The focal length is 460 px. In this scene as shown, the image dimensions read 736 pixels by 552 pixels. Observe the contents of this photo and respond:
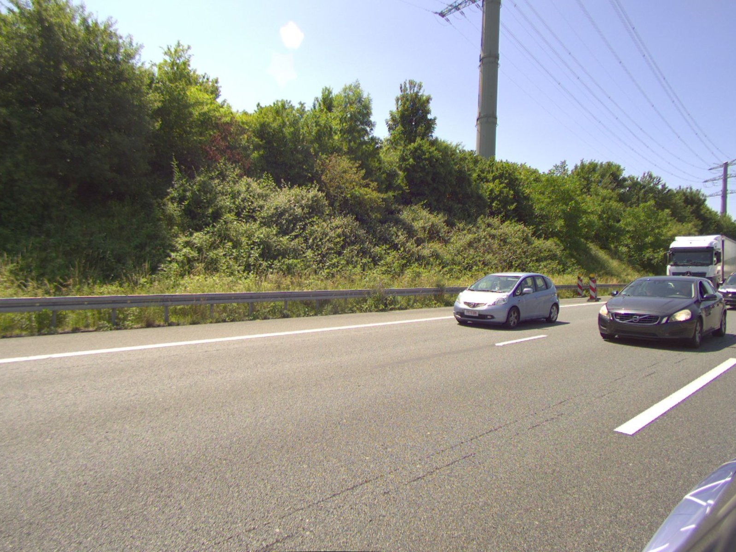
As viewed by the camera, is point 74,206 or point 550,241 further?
point 550,241

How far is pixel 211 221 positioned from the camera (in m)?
19.3

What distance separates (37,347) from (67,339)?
1.02m

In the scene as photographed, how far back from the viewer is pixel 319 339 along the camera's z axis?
971 centimetres

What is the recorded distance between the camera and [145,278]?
44.3 ft

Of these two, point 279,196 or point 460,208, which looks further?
point 460,208

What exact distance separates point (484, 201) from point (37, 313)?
34422 mm

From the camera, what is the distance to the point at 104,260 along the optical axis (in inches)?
576

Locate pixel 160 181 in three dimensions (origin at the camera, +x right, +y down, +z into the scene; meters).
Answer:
(-9.99, -4.40, 21.21)

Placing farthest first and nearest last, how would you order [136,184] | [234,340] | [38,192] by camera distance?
[136,184]
[38,192]
[234,340]

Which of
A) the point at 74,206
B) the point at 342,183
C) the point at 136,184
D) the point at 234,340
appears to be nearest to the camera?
the point at 234,340

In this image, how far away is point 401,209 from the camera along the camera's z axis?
3160 centimetres

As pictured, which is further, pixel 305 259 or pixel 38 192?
pixel 305 259

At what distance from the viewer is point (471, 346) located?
9100mm

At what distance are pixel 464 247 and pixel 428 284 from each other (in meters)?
9.94

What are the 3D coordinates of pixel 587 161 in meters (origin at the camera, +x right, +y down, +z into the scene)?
(31.77, -16.11, 68.98)

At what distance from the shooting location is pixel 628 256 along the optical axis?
173 feet

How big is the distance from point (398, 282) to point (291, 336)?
1097 centimetres

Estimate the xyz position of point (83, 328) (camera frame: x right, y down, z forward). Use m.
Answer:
(-6.84, 1.21, 10.50)

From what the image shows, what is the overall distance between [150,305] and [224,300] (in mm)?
2185

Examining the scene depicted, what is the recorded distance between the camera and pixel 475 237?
33386mm

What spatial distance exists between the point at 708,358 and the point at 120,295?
499 inches

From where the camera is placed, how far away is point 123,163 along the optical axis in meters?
18.0
